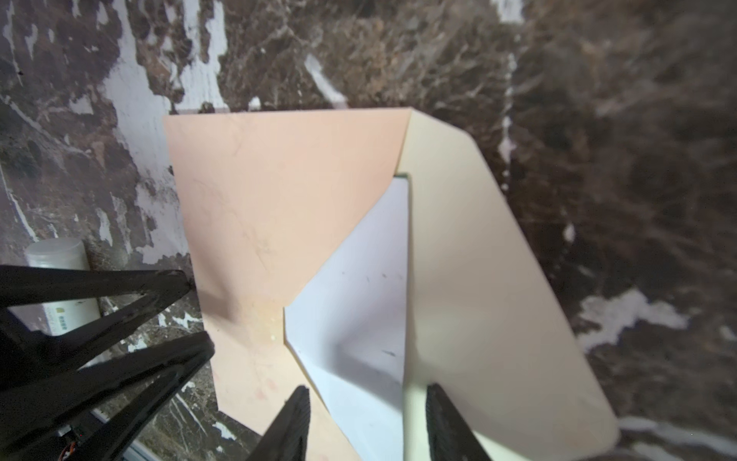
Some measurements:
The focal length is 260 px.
Is point (395, 26) or is point (290, 304) the farther one from the camera? Use a full sentence.
Answer: Between point (395, 26) and point (290, 304), the one lying at greater depth is point (290, 304).
What's the z-distance of point (390, 251) from the camera (inches)? Use a full sentence.
Answer: The picture puts point (390, 251) at a depth of 3.4 inches.
What's the z-distance of point (506, 115) from the camera (inches)? Use a full sentence.
Answer: Point (506, 115) appears at a camera distance of 2.6 inches.
Need to know the nearer one: point (557, 431) or point (227, 259). Use a full sentence.
Answer: Weighing point (557, 431) against point (227, 259) for camera distance, the nearer is point (557, 431).
How far does point (546, 291) lie from the point of view of this shot (inches)? Use a full sentence.
Answer: From where the picture was taken, point (546, 291) is about 2.9 inches away.
